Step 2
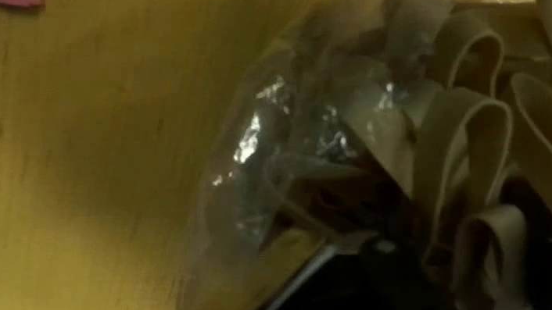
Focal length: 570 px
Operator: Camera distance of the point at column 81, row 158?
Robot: 36.6 cm or so.
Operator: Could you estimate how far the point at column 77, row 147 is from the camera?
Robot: 36.4 cm, roughly.
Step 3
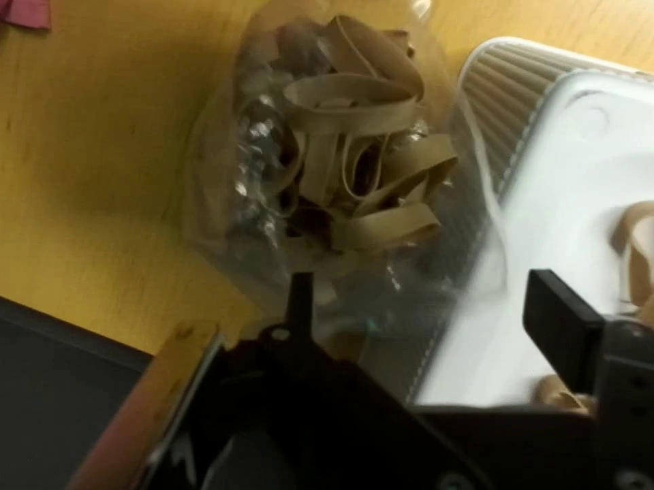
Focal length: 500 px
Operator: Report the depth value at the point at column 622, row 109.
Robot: Looks like 19.1 cm.
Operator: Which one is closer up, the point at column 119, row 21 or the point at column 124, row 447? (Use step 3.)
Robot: It looks like the point at column 124, row 447 is nearer.
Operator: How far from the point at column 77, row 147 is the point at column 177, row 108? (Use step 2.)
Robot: approx 7.3 cm
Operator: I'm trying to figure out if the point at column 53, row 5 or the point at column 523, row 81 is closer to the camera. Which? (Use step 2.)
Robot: Should be the point at column 523, row 81.
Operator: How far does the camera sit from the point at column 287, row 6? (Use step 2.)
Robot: Somewhere near 29.7 cm.
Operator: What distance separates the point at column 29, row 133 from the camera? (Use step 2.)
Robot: It's 37.0 cm away.
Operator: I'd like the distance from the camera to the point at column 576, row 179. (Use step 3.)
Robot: The depth is 20.3 cm.
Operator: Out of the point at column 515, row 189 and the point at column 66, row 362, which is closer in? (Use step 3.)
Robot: The point at column 515, row 189, it seems.
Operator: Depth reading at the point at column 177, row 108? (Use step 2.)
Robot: It's roughly 33.5 cm from the lens.
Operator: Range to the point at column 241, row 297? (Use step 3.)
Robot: Roughly 43.7 cm from the viewpoint.
